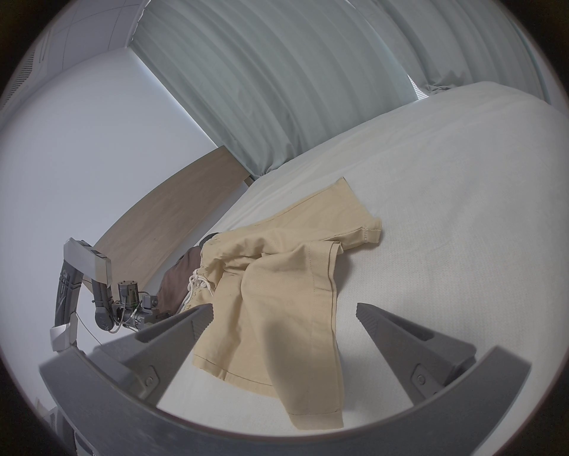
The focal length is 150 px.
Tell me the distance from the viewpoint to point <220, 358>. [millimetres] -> Estimated at 144mm.
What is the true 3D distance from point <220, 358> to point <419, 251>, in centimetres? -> About 25.3cm apart.
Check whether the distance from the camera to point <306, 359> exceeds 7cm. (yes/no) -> yes
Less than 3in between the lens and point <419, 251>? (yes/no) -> no
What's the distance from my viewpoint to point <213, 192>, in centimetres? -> Approximately 113.4cm.
